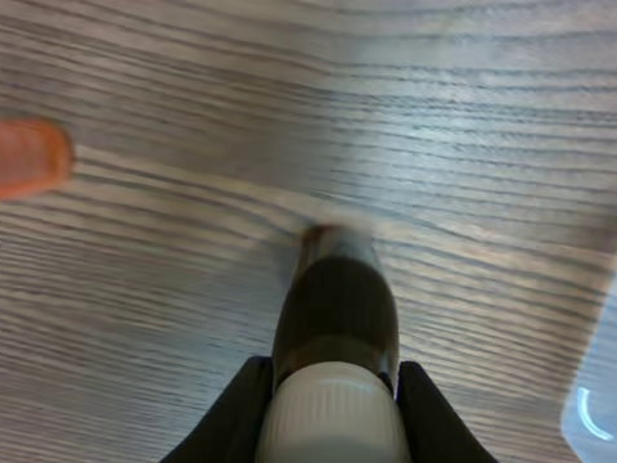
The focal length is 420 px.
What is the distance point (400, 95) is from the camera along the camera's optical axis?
0.520ft

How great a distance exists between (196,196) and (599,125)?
0.16 meters

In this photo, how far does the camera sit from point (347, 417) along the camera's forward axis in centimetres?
6.9

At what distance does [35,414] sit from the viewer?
0.19 m

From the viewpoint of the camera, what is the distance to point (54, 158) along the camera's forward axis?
0.16 meters

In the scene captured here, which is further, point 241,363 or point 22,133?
point 241,363

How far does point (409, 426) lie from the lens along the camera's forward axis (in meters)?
0.07

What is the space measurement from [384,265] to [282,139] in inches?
2.59

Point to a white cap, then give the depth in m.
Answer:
(334, 418), 0.069 m

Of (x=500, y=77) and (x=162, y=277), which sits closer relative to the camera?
(x=500, y=77)

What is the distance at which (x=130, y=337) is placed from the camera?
183 mm

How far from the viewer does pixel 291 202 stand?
168 millimetres

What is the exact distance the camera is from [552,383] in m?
0.18

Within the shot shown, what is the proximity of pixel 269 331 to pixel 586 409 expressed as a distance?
15.1cm

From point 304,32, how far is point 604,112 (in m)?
0.12

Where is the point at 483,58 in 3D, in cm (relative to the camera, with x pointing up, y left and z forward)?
(6.6, -6.7, 15.5)

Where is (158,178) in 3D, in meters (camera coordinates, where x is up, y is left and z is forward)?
(0.021, 0.059, 0.168)
